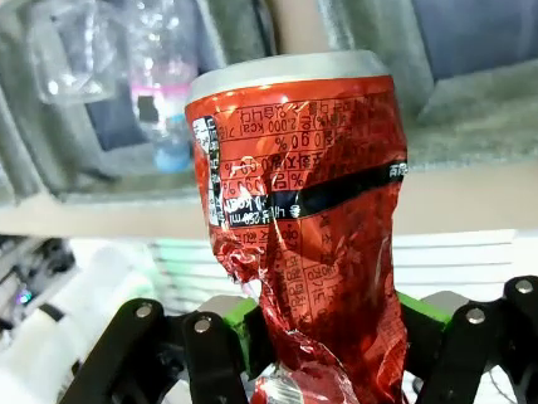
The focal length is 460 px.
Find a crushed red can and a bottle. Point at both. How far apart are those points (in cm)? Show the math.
Crushed red can: at (301, 151), depth ≈ 9.7 cm
Bottle: at (160, 8), depth ≈ 37.8 cm
Difference in the image plane ≈ 17.9 cm
Depth difference = 37.8 - 9.7 = 28.1 cm
Straight-line distance = √(difference in the image plane² + depth difference²) = √(17.9² + 28.1²) = 33.3 cm
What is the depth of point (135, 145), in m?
0.475
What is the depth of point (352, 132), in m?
0.101
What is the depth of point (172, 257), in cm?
74.1
